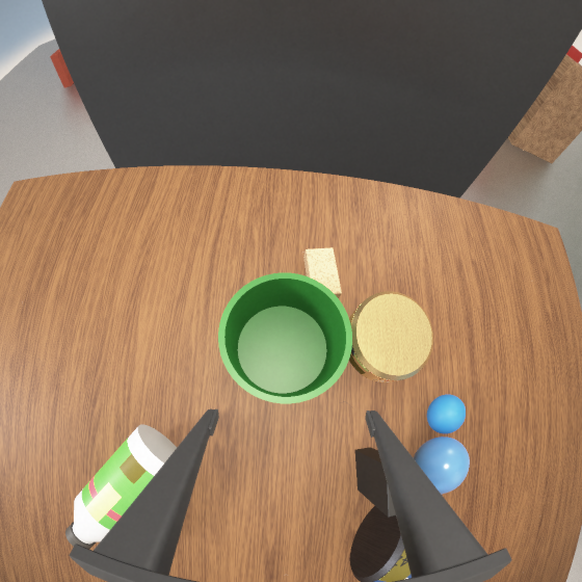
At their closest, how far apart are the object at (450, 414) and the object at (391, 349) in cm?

approximately 3.6cm

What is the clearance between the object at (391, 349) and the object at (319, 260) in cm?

approximately 2.1cm

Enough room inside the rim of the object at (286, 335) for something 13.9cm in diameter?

nope

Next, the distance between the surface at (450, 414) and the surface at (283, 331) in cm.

approximately 17.8cm

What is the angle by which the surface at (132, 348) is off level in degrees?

approximately 0°

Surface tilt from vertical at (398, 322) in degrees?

approximately 90°

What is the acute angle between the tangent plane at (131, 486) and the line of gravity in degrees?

approximately 77°

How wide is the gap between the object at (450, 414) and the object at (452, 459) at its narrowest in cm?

approximately 0.3cm

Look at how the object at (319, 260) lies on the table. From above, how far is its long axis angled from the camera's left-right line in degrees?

approximately 83°

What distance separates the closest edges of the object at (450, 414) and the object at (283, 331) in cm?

approximately 10.7cm

